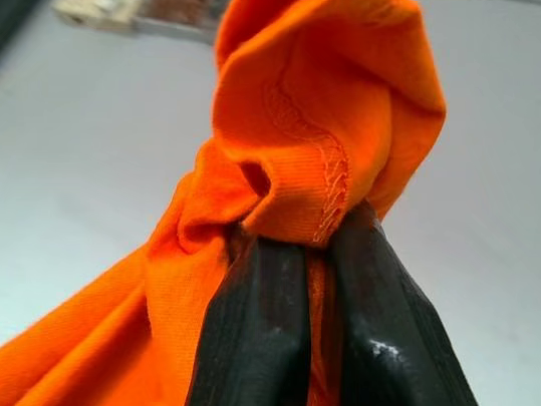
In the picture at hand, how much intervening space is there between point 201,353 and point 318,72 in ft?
0.161

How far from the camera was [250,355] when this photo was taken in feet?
0.190

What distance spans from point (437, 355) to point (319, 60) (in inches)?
1.95

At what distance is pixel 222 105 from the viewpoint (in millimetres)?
69

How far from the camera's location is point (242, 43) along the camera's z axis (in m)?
0.068

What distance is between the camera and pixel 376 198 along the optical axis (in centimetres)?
8.8

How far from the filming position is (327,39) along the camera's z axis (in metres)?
0.067

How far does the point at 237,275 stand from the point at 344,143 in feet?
0.093

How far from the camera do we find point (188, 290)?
102 millimetres

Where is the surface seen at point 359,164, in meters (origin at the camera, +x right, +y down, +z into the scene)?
(0.015, -0.007, 0.069)

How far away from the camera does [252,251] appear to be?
6.8 cm

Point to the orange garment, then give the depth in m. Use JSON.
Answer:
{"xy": [294, 123], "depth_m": 0.070}

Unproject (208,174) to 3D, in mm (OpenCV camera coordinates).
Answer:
(-13, -6, 82)

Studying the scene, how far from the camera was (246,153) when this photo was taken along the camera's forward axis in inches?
2.73
